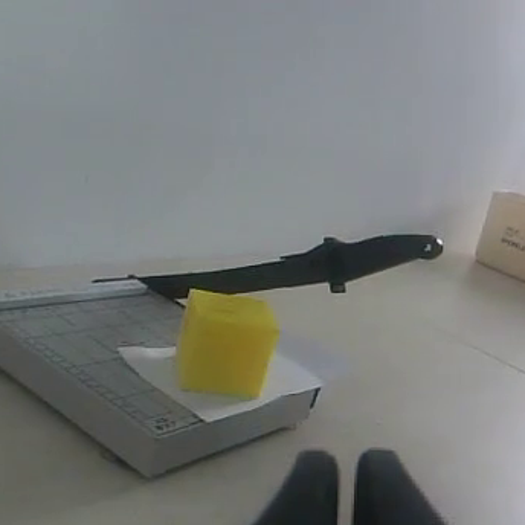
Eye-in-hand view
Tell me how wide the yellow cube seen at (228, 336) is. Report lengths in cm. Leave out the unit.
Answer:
7.2
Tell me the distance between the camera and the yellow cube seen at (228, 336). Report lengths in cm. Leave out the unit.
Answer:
54.5
